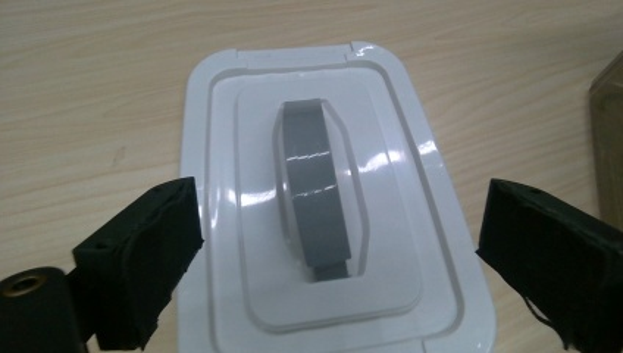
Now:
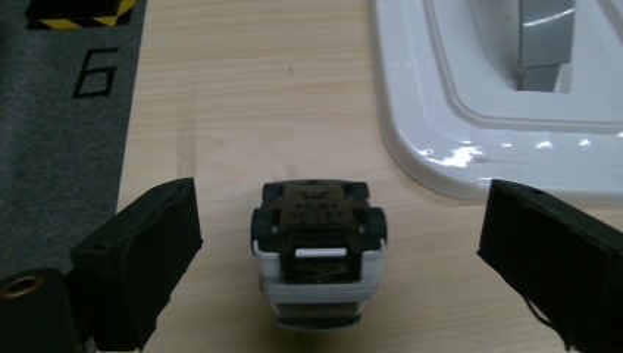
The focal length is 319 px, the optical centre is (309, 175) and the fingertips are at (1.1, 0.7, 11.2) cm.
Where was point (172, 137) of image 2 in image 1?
out of view
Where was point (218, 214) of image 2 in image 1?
out of view
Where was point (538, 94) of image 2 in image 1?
[332, 283]
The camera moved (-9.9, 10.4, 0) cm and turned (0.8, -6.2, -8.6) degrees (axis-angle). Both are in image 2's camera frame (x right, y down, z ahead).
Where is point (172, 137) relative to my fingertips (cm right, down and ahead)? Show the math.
Same point in image 1: out of view, so can't triangulate
Estimated depth: about 16.7 cm
Right of the camera = (x - centre x) * depth / focal length = (172 - 309) * 16.7 / 319 = -7.2 cm
Down from the camera = (y - centre y) * depth / focal length = (137 - 175) * 16.7 / 319 = -2.0 cm
Offset = (right, down, depth) - fingertips = (-7.2, -2.0, 16.7) - (1.1, 0.7, 11.2) = (-8.3, -2.7, 5.5) cm
Would the fingertips close on that exact spot? no
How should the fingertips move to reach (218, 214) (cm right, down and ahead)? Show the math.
Same point in image 1: out of view, so can't triangulate
Estimated depth: about 14.9 cm
Right of the camera = (x - centre x) * depth / focal length = (218 - 309) * 14.9 / 319 = -4.3 cm
Down from the camera = (y - centre y) * depth / focal length = (214 - 175) * 14.9 / 319 = 1.8 cm
Offset = (right, down, depth) - fingertips = (-4.3, 1.8, 14.9) - (1.1, 0.7, 11.2) = (-5.4, 1.1, 3.7) cm
Would the fingertips close on that exact spot? no
